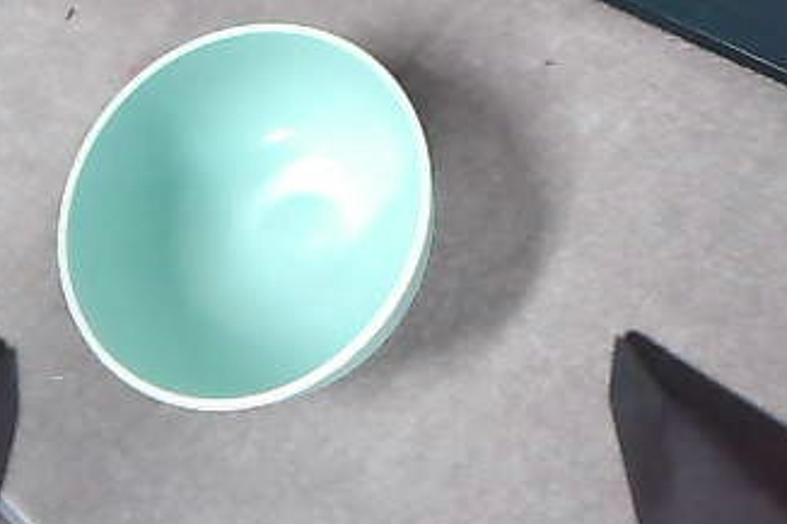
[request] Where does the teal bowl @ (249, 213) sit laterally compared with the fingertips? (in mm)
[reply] 23 mm to the left
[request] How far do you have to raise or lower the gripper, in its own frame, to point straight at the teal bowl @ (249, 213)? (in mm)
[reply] 99 mm down
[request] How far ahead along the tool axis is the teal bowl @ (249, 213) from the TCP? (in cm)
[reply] about 23.7 cm
